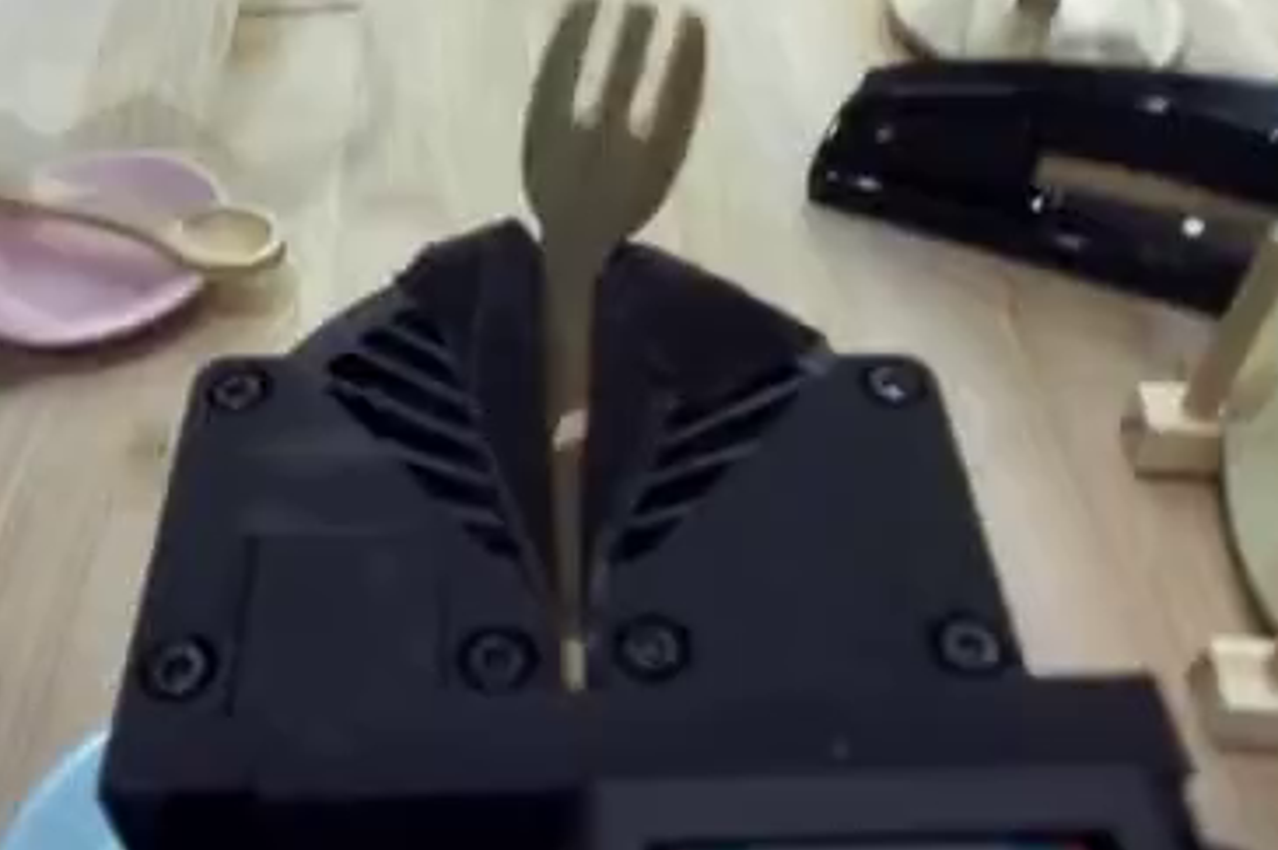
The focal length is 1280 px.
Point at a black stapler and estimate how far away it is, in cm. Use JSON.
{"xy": [1118, 173], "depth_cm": 34.1}
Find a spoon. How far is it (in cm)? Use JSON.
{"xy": [222, 239], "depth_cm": 35.6}
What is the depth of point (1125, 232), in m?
0.35
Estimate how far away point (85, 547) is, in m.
0.30
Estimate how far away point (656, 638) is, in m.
0.11
